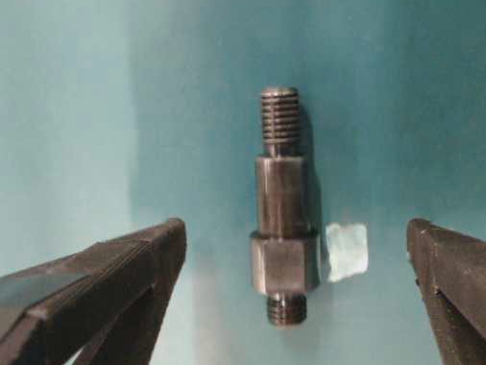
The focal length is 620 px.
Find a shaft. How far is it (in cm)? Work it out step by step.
Pixel: (282, 197)
Edge pixels: (278, 88), (288, 325)
Size in the image = sqrt((288 - 278)^2 + (325 - 88)^2) = 237 px
Physical size ≈ 6.5 cm
Distance from the camera = focal length * physical size / size in the image = 620 * 6.5 / 237 = 17.0 cm
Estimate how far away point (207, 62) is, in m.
0.166
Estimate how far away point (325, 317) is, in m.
0.186
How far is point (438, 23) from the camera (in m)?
0.164
